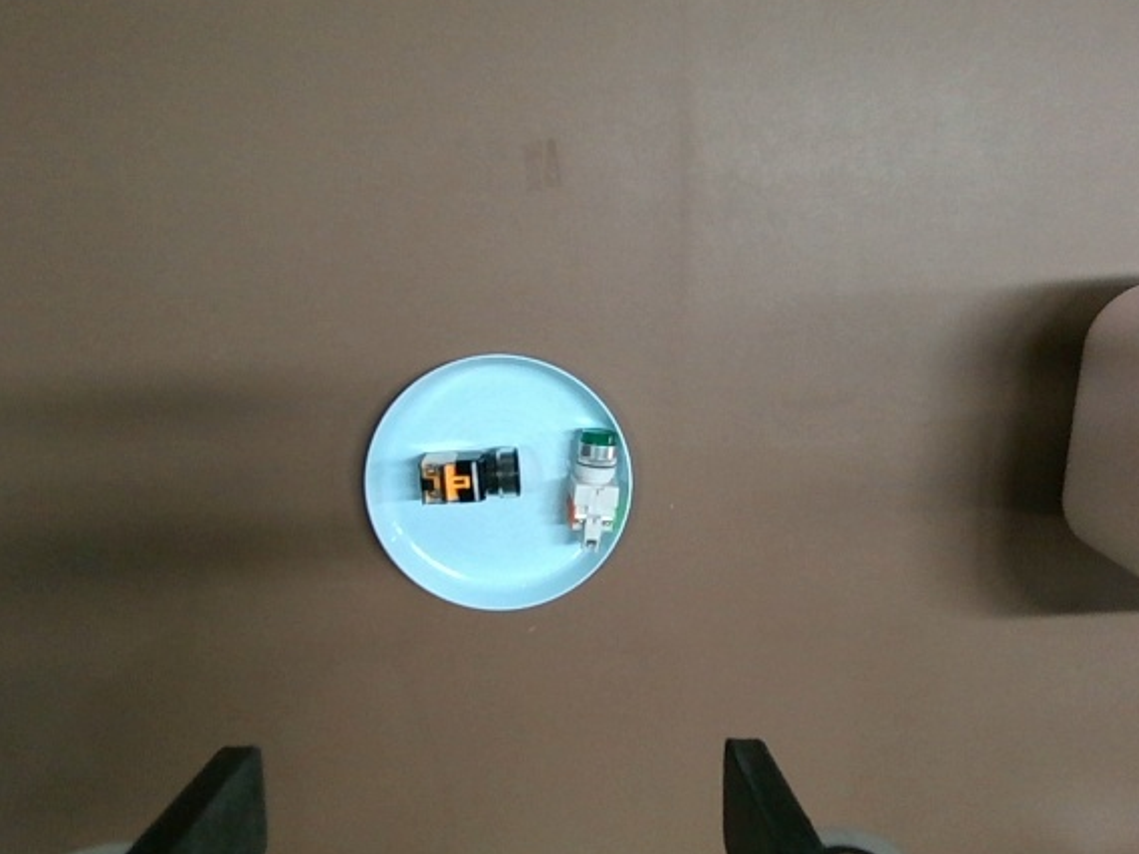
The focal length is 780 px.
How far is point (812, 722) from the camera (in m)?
0.622
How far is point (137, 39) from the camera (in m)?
0.477
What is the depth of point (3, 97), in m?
0.482
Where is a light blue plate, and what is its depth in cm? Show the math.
Position in the image: (505, 551)
Edges: (366, 483), (631, 483)
Span in pixels = 631 - 366 = 265 px
Actual span ~ 18.6 cm
Depth = focal length * actual span / span in pixels = 780 * 18.6 / 265 = 54.7 cm
